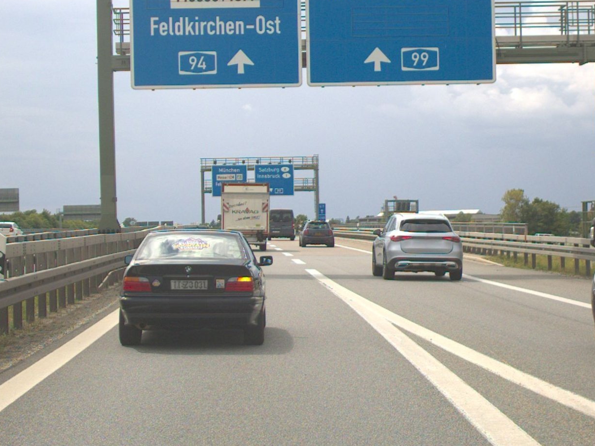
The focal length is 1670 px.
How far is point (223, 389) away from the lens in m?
14.5

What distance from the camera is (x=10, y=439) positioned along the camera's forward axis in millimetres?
11179

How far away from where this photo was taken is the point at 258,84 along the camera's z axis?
46.7m

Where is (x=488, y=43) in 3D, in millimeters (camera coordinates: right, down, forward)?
(5350, -5002, 46879)

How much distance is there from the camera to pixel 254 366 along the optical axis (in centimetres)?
1665

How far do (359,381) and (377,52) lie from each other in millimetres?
32165

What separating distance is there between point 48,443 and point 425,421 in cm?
292

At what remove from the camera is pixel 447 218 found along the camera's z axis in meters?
39.4

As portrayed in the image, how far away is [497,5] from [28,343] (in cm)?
2897

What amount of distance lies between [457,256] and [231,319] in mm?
21945

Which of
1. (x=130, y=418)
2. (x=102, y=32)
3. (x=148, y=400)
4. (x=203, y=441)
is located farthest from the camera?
(x=102, y=32)

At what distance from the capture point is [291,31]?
153ft

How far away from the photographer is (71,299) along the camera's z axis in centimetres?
2745

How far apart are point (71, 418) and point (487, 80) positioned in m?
35.6

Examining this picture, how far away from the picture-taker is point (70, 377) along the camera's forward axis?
15552 mm

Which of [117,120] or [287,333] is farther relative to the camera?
[117,120]

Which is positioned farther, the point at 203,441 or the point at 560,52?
the point at 560,52

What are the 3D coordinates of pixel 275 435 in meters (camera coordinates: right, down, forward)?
(-0.15, 1.45, 11.50)

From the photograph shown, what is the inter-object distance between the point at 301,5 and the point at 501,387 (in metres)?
32.8

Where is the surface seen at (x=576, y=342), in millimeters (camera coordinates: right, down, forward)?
(3374, 1437, 20196)

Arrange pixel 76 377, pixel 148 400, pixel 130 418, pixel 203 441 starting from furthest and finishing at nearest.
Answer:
pixel 76 377 > pixel 148 400 > pixel 130 418 > pixel 203 441

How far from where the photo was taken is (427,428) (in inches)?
467

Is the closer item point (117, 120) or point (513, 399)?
point (513, 399)
